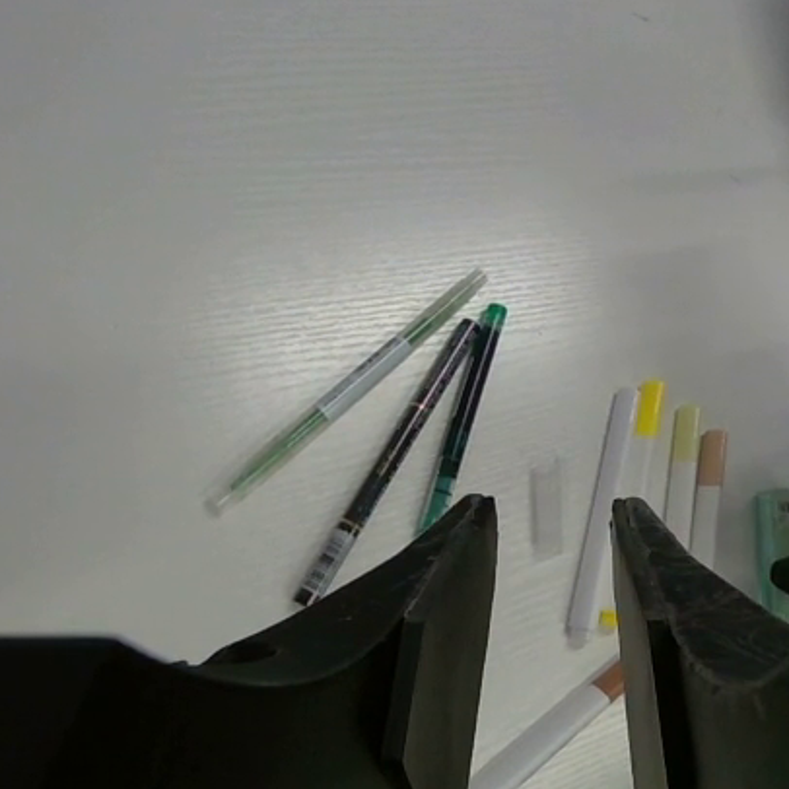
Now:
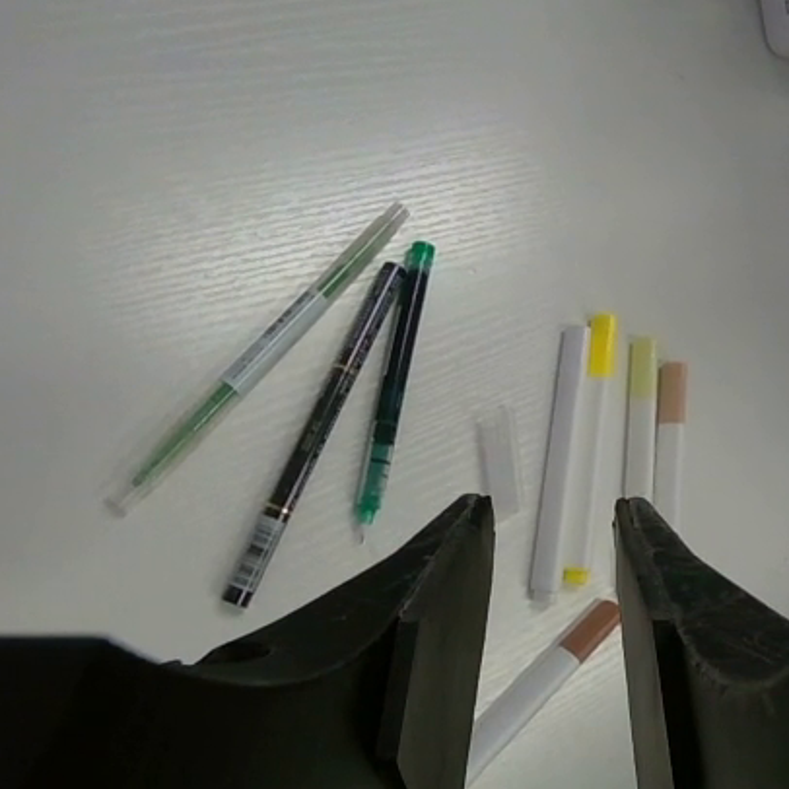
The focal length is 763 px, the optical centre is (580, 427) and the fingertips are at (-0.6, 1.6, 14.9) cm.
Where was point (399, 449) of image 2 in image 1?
[460, 484]
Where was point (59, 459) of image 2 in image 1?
[172, 461]
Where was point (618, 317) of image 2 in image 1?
[667, 385]
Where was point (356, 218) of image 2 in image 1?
[442, 280]
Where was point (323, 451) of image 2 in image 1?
[394, 478]
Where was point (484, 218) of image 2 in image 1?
[552, 288]
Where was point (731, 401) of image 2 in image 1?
[767, 472]
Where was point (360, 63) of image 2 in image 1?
[458, 151]
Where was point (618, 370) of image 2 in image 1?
[664, 432]
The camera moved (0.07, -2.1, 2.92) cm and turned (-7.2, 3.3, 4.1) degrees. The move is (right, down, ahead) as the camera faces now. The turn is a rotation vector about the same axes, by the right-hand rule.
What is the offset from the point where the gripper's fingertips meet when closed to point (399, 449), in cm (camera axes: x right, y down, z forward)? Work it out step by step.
In image 1: (460, 484)
Lens distortion: small
Without the rotation = (460, 484) rotated by (7.2, -3.3, -4.1) degrees = (416, 398)
Disparity in y = 398 - 449 = -51 px
Pixels from centre = 398 - 427 = -29 px
Depth = (focal length × move down - pixels from centre × move ahead) / disparity = (763 × (-2.1) - (-29) × 2.92) / (-51) = (-1602.3 - (-84.68)) / (-51) = -1517.62 / (-51) = 29.8 cm
Right of the camera = (x - centre x) × depth / focal length = (399 - 580) × 29.8 / 763 = -7.1 cm
Down from the camera = (y - centre y) × depth / focal length = (449 - 427) × 29.8 / 763 = 0.9 cm
From the fingertips = (right, down, depth) - fingertips = (-7.1, 0.9, 29.8) - (-0.6, 1.6, 14.9) = (-6.5, -0.7, 14.9) cm
Between the fingers? no
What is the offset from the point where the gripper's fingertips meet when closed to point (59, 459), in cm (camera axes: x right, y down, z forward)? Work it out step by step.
In image 1: (172, 461)
Lens distortion: small
Without the rotation = (172, 461) rotated by (7.2, -3.3, -4.1) degrees = (114, 396)
Disparity in y = 396 - 459 = -63 px
Pixels from centre = 396 - 427 = -31 px
Depth = (focal length × move down - pixels from centre × move ahead) / disparity = (763 × (-2.1) - (-31) × 2.92) / (-63) = (-1602.3 - (-90.52)) / (-63) = -1511.78 / (-63) = 24.0 cm
Right of the camera ≈ -16.6 cm
Down from the camera ≈ 1.0 cm
From the fingertips = (right, down, depth) - fingertips = (-16.6, 1.0, 24.0) - (-0.6, 1.6, 14.9) = (-16.0, -0.6, 9.1) cm
Between the fingers? no
